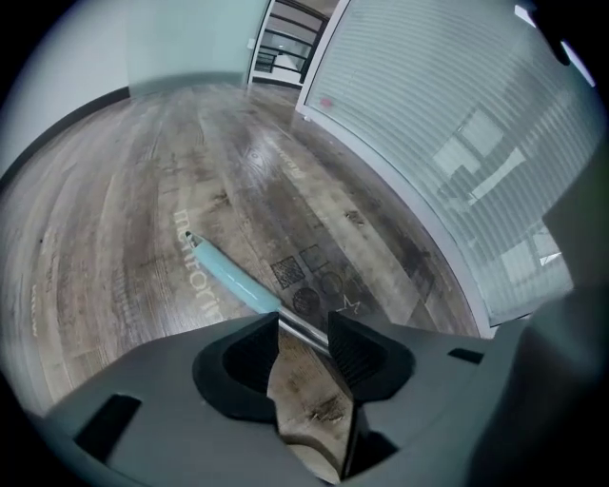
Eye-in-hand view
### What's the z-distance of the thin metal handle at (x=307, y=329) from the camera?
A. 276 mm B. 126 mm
B

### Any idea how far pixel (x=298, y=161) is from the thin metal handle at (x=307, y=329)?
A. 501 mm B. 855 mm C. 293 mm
C

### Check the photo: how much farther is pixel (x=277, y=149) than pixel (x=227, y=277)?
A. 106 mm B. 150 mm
B

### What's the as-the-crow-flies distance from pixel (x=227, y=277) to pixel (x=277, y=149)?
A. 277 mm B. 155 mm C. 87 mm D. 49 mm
A

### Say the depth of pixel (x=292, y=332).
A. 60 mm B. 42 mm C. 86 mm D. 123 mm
D

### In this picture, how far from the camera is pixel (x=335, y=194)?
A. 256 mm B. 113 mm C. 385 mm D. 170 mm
A

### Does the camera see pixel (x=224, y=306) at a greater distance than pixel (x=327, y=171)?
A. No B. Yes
A

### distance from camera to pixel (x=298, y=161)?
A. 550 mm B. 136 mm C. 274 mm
C

